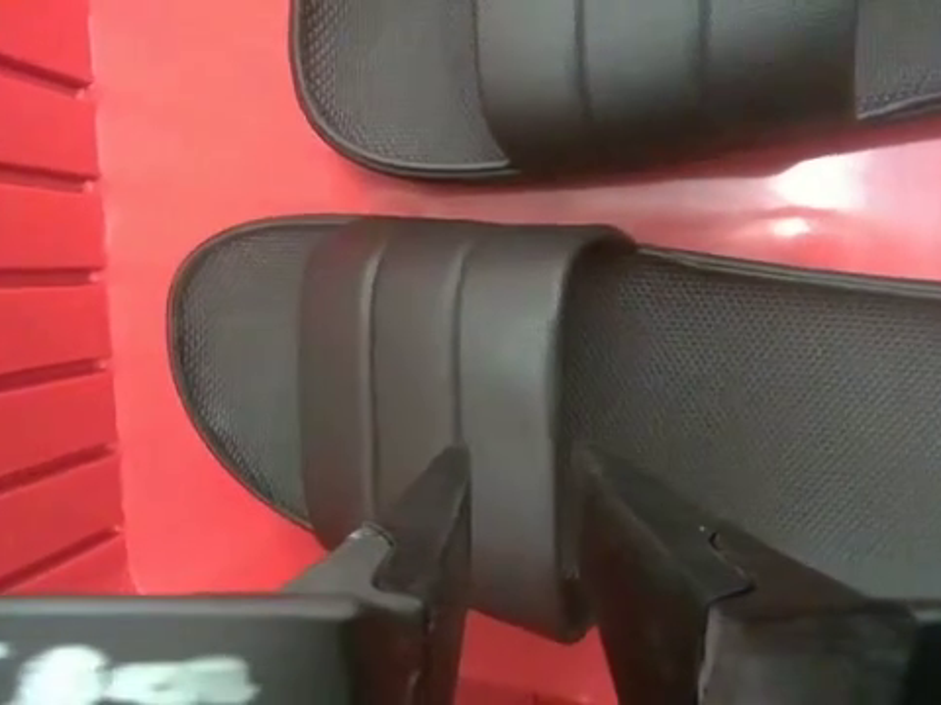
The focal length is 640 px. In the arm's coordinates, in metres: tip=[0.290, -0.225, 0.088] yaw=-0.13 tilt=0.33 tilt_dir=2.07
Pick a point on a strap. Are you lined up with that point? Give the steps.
Strap: at (520, 531)
Where the gripper would land: (539, 427)
Gap right in the picture ~ -0.004 m
Gap up in the picture ~ -0.025 m
Picture right, in the arm's axes = (cos(yaw), sin(yaw)) = (cos(-0.13), sin(-0.13)) = (0.992, -0.130)
Picture up, in the arm's axes = (-sin(yaw), cos(yaw)) = (0.130, 0.992)
Move = gap right * picture right + gap up * picture up = -0.004 * (0.992, -0.130) + (-0.025) * (0.130, 0.992) = (-0.007, -0.024) m
Target = tip + move = (0.290, -0.225) + (-0.007, -0.024) = (0.283, -0.249) m
Distance to move = sqrt((-0.007)**2 + (-0.024)**2) = 0.025 m
Lined up (within 0.02 m)? 0.025 >= 0.02, so no
